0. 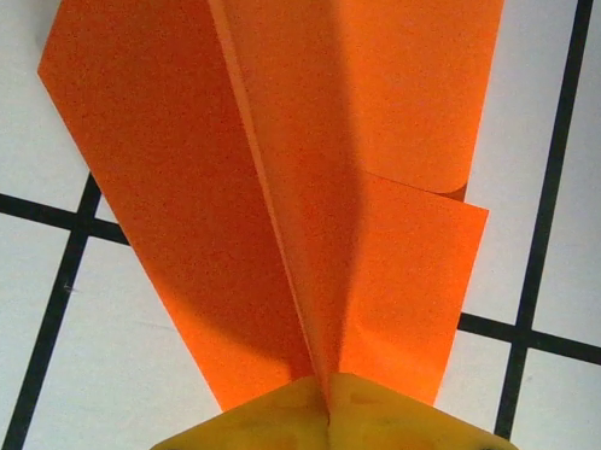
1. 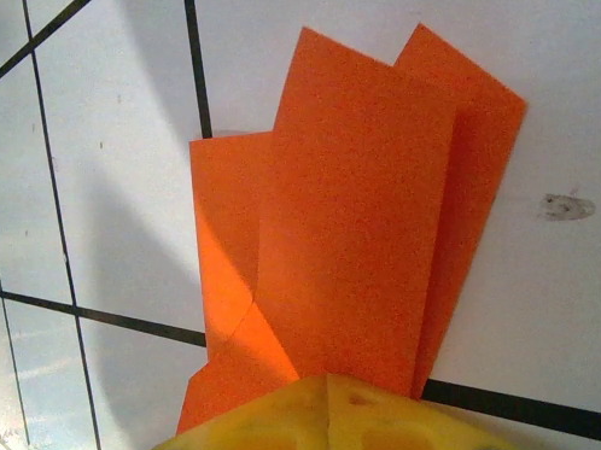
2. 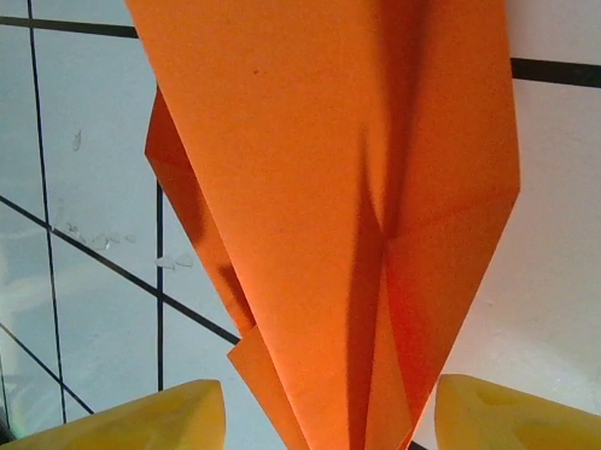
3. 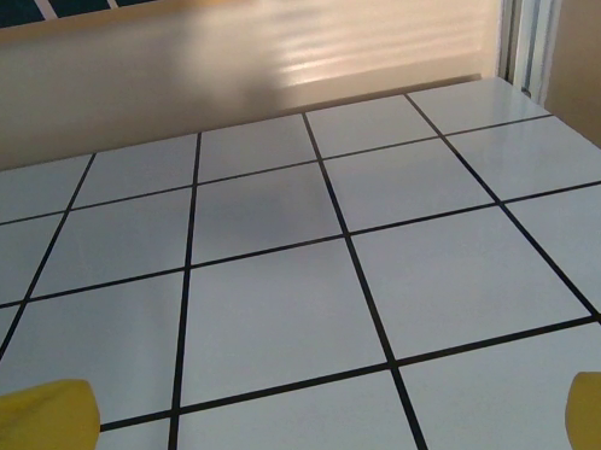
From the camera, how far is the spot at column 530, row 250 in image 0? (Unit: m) 0.107
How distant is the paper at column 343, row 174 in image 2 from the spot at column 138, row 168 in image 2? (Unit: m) 0.115
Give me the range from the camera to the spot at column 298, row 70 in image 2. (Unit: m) 0.089
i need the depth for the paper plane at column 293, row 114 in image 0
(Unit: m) 0.106
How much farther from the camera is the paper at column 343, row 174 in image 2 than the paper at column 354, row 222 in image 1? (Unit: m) 0.022
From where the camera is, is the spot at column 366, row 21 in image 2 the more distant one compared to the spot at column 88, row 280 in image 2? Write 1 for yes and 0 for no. 0
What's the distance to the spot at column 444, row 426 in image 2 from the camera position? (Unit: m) 0.085
